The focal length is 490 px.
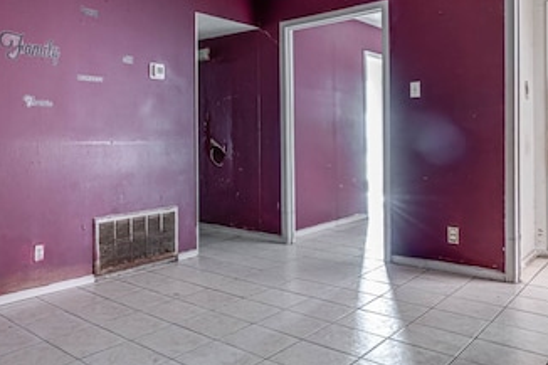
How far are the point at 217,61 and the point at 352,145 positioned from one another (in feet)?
6.91

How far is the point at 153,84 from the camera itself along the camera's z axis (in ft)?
13.5

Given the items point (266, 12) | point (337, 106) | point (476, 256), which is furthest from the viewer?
point (337, 106)

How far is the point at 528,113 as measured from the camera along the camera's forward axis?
15.1 feet

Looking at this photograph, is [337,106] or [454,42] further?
[337,106]

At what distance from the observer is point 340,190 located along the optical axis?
20.7 ft

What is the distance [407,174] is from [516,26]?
4.55ft

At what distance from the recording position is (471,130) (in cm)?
421

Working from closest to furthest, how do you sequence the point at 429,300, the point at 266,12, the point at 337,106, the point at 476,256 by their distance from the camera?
the point at 429,300, the point at 476,256, the point at 266,12, the point at 337,106

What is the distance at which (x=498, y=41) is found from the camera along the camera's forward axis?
13.2 ft

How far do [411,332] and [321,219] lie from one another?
9.84 feet

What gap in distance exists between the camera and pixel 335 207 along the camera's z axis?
6.23 meters

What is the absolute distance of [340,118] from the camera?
6.29 metres

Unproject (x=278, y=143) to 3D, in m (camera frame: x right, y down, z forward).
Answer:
(0.01, -0.42, 5.26)

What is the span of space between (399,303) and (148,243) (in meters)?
1.97

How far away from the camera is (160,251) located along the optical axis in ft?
13.9

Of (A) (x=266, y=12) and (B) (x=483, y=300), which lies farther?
(A) (x=266, y=12)

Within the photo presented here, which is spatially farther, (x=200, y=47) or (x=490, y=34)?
(x=200, y=47)

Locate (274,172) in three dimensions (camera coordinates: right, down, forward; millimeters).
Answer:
(-24, -119, 5304)

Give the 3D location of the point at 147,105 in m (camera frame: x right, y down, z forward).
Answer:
(-1.09, -0.66, 4.05)

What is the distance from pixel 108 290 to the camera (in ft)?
11.5

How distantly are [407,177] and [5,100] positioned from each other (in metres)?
3.31

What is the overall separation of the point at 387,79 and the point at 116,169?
8.10ft
